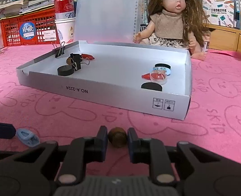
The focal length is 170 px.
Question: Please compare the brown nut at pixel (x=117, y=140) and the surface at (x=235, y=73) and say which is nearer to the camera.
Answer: It looks like the brown nut at pixel (x=117, y=140) is nearer.

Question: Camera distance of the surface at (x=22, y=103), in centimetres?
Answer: Maybe 23.6 cm.

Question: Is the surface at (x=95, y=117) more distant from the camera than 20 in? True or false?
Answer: False.

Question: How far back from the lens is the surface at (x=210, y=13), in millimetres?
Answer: It's about 443 mm away.

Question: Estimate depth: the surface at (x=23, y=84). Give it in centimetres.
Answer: Roughly 27.9 cm from the viewpoint.

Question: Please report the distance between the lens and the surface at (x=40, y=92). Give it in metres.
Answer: About 0.264 m.

